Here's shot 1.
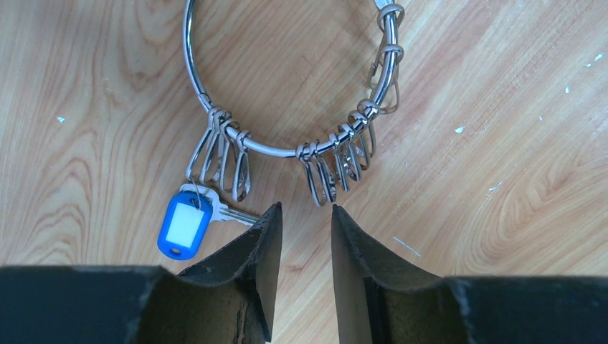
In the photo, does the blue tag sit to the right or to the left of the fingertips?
left

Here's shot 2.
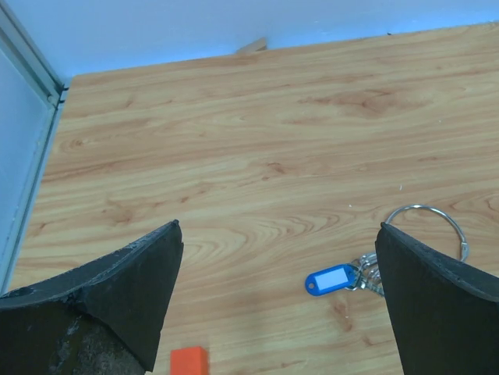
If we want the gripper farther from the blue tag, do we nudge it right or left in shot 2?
left

